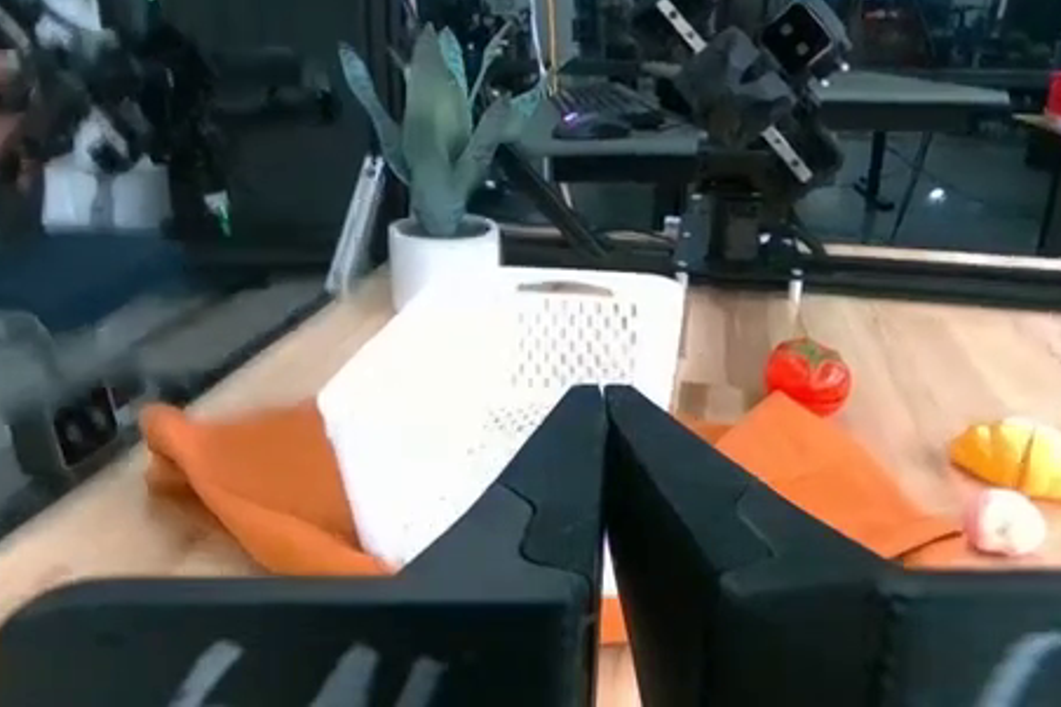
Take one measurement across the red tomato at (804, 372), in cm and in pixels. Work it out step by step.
True size ≈ 5.1 cm
Edges: (771, 357), (848, 392)
Size in the image = √((848 − 771)² + (392 − 357)²) = 85 px
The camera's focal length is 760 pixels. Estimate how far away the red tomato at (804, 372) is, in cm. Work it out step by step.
Depth = focal length × true size / size in the image = 760 × 5.1 / 85 = 45.6 cm
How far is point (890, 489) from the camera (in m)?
0.389
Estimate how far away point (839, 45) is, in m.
0.573
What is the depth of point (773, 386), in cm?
49.1
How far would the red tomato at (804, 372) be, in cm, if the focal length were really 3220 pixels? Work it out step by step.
Depth = focal length × true size / size in the image = 3220 × 5.1 / 85 = 193.2 cm
